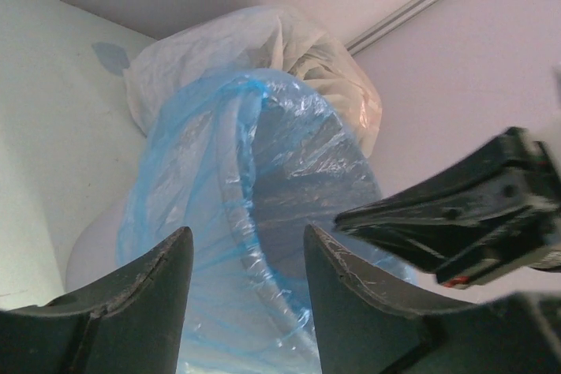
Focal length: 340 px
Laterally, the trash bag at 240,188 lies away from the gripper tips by 4 mm left.
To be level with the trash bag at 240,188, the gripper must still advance 34 mm.
